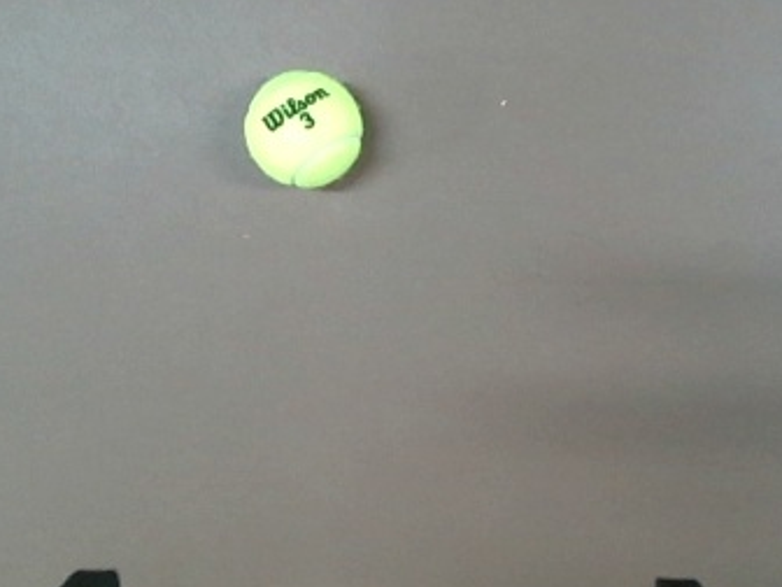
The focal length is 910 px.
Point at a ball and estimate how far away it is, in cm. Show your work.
Location: (306, 126)
Edges: (245, 129), (361, 129)
Span in pixels = 361 - 245 = 116 px
Physical span ≈ 6.7 cm
Depth = focal length × physical span / span in pixels = 910 × 6.7 / 116 = 52.6 cm
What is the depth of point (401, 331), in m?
0.588
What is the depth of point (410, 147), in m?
0.571
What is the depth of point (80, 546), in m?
0.607
